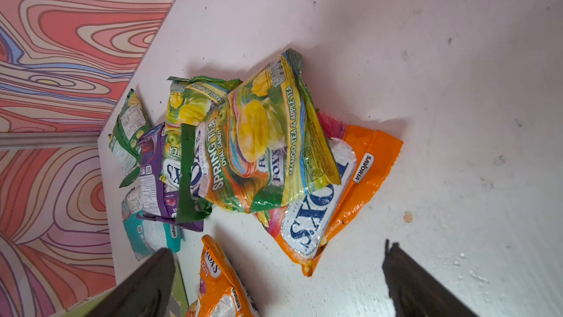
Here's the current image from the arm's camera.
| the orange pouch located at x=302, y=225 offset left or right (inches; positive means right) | 0.8 |
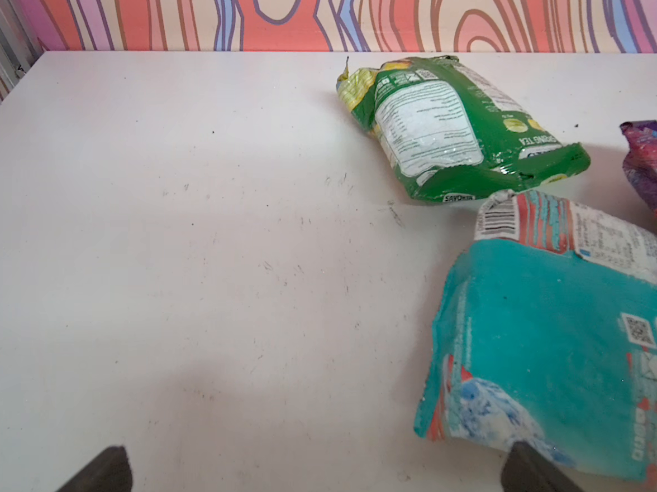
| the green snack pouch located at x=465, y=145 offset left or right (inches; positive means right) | 3.8 |
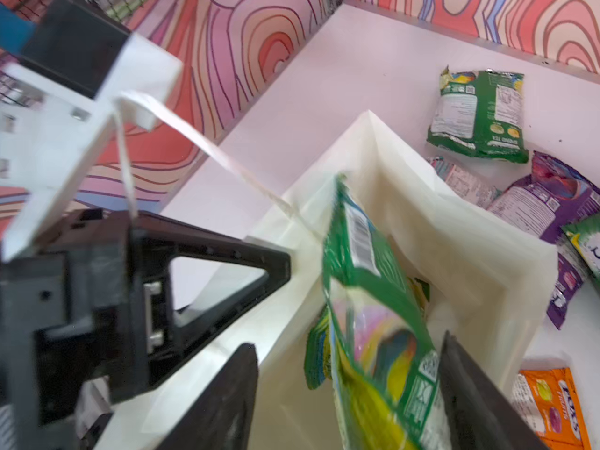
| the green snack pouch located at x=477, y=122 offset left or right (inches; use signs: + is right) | 7.2 |
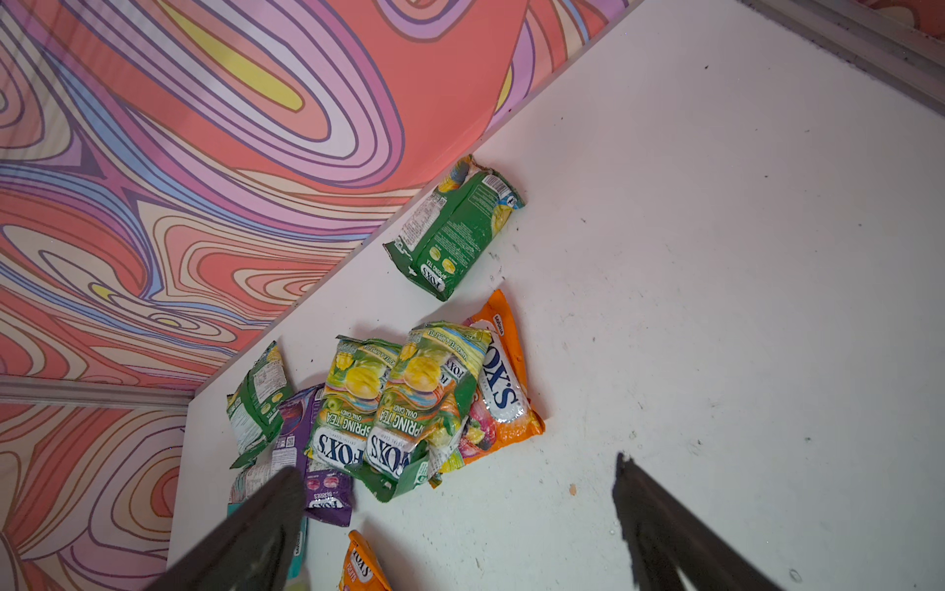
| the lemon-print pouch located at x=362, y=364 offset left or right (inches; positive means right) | -4.8 |
